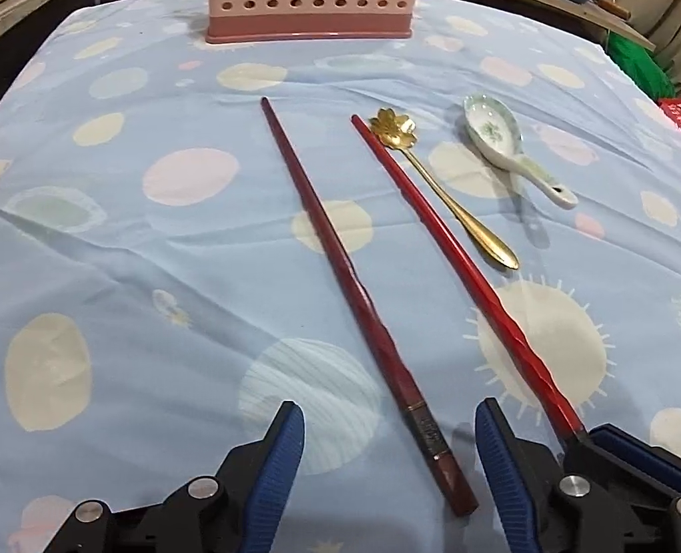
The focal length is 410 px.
- more distant of the cloth-covered table near <53, 240> / pixel <276, 476>: The cloth-covered table near <53, 240>.
- range to pixel <647, 15>: 83.7 cm.
- nearer of pixel <302, 259> and pixel <307, 95>: Pixel <302, 259>.
- direct distance pixel <123, 263>–the cloth-covered table near <53, 240>: 4.8 cm.
- pixel <123, 263> distance from viewpoint: 15.6 cm.
- more distant: pixel <309, 11> or pixel <215, 233>: Pixel <309, 11>.
- pixel <215, 233> distance from pixel <309, 11>: 23.8 cm.
